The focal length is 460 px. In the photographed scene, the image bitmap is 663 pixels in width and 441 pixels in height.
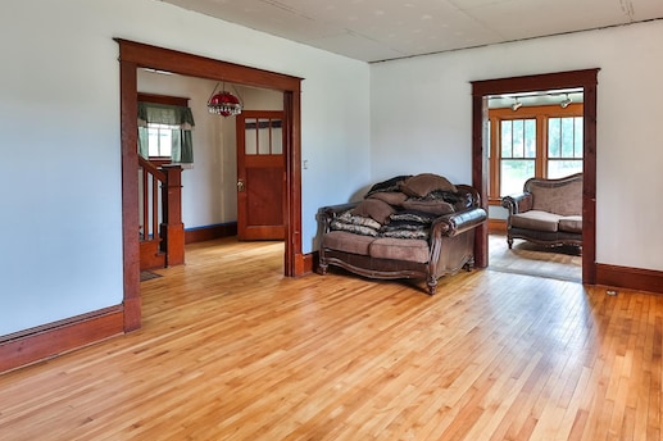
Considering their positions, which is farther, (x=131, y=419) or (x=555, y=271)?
(x=555, y=271)

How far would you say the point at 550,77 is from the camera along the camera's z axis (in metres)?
4.73

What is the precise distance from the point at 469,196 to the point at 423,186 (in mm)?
543

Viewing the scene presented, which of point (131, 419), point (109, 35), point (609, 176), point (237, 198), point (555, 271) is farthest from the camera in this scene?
point (237, 198)

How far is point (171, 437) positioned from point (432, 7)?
142 inches

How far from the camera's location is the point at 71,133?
10.6 ft

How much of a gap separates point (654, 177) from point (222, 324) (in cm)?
414

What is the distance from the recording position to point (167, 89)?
283 inches

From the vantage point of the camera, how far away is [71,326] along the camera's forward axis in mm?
3278

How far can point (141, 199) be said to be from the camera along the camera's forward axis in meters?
6.21

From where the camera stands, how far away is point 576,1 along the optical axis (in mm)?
3681

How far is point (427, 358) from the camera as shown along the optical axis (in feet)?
9.99

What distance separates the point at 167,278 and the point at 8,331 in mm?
2280

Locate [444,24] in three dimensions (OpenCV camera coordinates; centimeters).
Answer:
(108, -187, 434)

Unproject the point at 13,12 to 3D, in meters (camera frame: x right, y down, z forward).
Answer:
(-1.96, -1.29, 2.90)

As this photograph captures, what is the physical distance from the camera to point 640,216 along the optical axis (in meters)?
4.38

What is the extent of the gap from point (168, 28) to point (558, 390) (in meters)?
3.78

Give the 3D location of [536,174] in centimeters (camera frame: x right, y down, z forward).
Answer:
(372, -83, 827)

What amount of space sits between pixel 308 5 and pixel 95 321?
116 inches

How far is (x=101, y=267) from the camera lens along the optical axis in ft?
11.4

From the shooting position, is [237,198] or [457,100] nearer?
[457,100]

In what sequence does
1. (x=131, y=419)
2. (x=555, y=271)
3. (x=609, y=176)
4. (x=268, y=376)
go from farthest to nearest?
(x=555, y=271), (x=609, y=176), (x=268, y=376), (x=131, y=419)

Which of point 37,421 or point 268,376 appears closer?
point 37,421
